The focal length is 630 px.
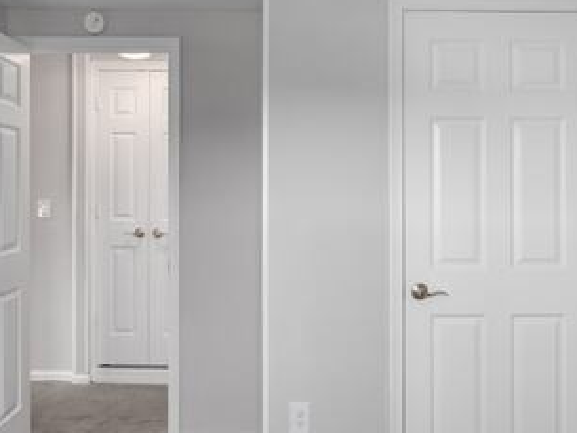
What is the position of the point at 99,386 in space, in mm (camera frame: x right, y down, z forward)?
(-1300, 1162, 4446)

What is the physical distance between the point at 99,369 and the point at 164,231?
3.48 feet

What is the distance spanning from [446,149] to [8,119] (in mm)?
2054

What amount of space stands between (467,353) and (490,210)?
0.59 meters

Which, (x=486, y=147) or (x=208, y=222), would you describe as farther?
(x=208, y=222)

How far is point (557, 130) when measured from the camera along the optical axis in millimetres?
2556

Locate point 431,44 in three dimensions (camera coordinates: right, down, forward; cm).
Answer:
(58, -70, 255)

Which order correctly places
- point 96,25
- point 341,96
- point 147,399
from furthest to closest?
point 147,399
point 96,25
point 341,96

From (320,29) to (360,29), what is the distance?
0.53ft

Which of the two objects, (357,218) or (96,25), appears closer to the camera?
(357,218)

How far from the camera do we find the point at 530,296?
8.48 ft

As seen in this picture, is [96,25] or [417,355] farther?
[96,25]

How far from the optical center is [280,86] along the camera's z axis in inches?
99.9

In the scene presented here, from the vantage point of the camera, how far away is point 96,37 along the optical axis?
3.34m

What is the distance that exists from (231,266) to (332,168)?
105 cm

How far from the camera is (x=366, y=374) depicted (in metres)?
2.60

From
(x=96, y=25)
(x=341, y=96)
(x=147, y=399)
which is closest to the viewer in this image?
(x=341, y=96)

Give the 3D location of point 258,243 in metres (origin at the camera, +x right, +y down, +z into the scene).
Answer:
(-0.16, 0.14, 3.38)

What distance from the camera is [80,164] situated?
14.7ft

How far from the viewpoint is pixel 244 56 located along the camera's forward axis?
11.0 feet

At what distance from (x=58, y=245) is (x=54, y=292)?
0.34 m

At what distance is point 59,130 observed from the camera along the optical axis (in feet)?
14.5

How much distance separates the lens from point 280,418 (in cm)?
261
